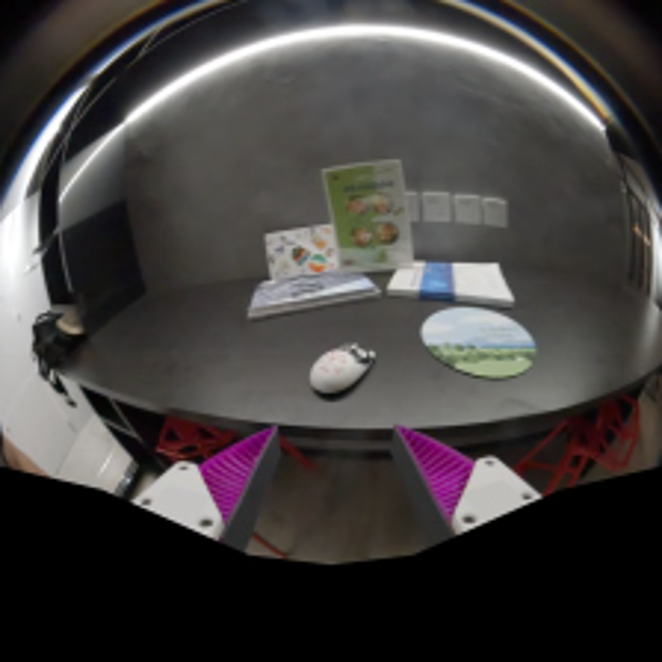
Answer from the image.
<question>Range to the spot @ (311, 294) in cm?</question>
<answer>62.2 centimeters</answer>
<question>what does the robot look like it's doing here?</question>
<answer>probably moving the mouse to the mouse pad</answer>
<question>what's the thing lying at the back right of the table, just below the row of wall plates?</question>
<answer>It's a white stack, maybe paper or a box, with a blue band around it.</answer>
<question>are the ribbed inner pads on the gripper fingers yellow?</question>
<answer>no, they're purple/magenta</answer>
